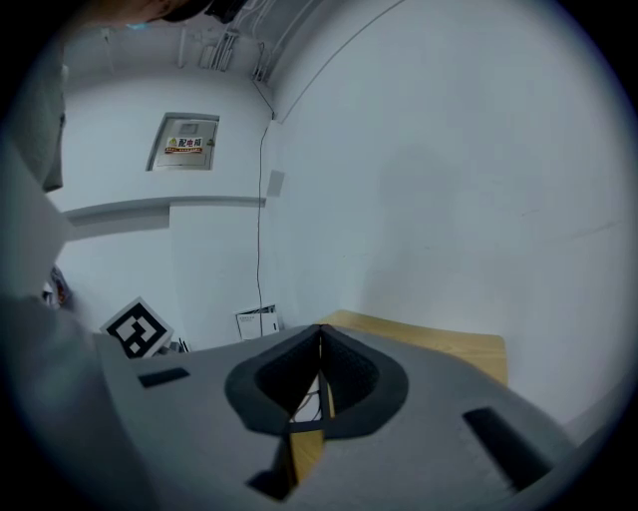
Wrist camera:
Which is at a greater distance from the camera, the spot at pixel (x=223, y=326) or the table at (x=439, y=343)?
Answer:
I'd go with the spot at pixel (x=223, y=326).
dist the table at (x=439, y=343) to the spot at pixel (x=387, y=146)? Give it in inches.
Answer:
I'd say 23.6 in.
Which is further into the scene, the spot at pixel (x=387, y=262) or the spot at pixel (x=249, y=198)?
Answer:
Probably the spot at pixel (x=249, y=198).
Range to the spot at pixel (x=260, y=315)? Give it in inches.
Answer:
The depth is 35.0 in.
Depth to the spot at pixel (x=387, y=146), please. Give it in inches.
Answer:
16.3 in or so.
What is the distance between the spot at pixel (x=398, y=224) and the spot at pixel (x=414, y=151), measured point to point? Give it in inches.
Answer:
approx 9.0 in
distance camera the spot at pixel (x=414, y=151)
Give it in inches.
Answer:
The camera is 13.9 in from the spot at pixel (x=414, y=151).
